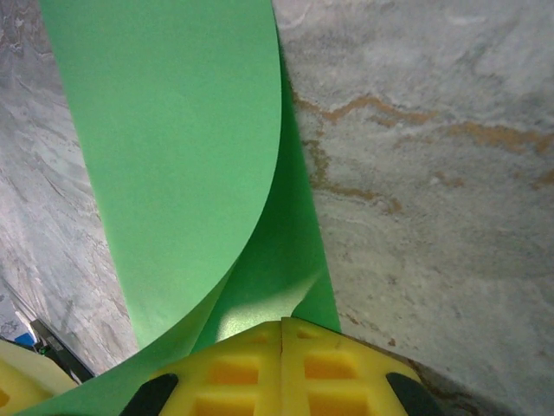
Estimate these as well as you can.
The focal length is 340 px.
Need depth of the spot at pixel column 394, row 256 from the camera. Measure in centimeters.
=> About 6 cm
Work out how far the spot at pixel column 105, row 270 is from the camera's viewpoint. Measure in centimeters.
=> About 19 cm
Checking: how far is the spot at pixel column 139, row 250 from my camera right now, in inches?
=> About 6 in
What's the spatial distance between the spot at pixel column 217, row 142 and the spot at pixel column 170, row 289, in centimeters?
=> About 7 cm
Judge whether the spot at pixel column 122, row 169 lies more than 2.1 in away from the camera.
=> Yes
